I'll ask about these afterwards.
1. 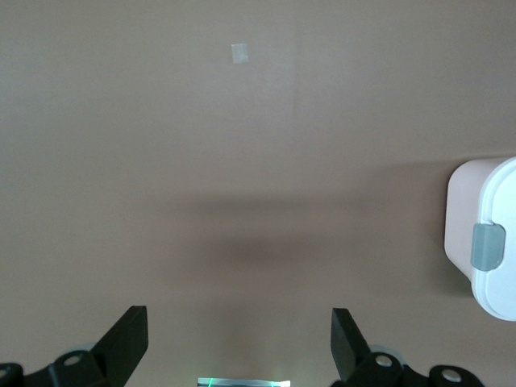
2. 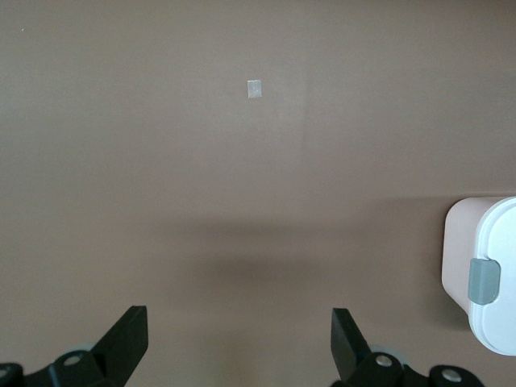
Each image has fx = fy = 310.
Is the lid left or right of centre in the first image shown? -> right
